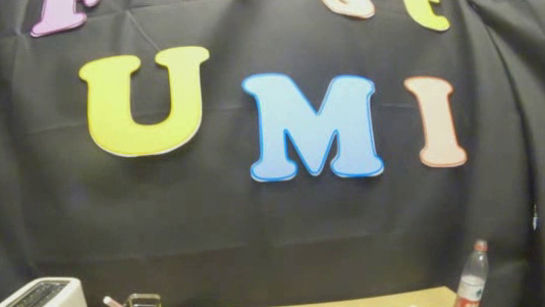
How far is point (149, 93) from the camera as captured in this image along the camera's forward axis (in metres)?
0.81

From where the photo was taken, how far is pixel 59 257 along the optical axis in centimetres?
70.8

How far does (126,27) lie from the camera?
0.82 meters

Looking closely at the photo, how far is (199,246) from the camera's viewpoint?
789mm

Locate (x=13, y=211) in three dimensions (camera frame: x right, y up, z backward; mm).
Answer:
(-722, -144, -695)

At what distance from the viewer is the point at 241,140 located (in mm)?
839

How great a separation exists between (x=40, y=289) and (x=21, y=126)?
1.757 feet

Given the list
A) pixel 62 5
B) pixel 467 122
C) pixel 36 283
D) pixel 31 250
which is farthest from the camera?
pixel 467 122

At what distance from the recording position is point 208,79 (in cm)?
84.4

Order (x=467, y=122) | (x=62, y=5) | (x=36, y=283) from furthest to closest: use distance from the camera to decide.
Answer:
(x=467, y=122)
(x=62, y=5)
(x=36, y=283)

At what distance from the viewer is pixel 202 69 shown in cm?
84.4

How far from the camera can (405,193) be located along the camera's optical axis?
0.92m

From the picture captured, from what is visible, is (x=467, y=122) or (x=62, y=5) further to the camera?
(x=467, y=122)

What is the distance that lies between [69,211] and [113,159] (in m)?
0.20

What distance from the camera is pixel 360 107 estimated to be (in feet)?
3.01

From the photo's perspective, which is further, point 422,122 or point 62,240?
point 422,122

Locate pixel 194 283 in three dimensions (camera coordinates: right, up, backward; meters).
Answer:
(-0.201, -0.384, -0.775)

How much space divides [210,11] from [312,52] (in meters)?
0.32

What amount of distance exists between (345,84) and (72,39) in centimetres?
79.8

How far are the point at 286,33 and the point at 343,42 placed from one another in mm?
173

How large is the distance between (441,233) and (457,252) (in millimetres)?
117

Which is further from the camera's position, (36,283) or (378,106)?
(378,106)

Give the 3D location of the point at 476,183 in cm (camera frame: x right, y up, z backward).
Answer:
(71.8, -5.8, -98.0)
